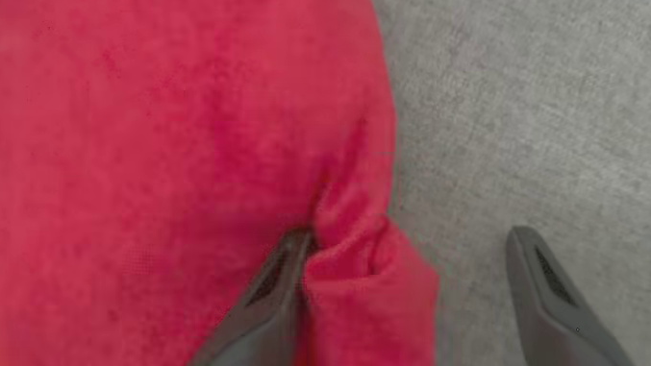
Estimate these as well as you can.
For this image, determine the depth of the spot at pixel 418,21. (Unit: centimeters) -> Its depth is about 12.7 cm.
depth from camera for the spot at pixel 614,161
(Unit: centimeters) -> The depth is 12.3 cm.
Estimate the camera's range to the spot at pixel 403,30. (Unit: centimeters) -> Roughly 12.7 cm from the viewpoint.
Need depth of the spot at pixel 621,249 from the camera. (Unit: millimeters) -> I'd say 120 mm.
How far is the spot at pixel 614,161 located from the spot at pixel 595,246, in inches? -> 1.0 in or so.
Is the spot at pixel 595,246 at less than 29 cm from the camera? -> yep
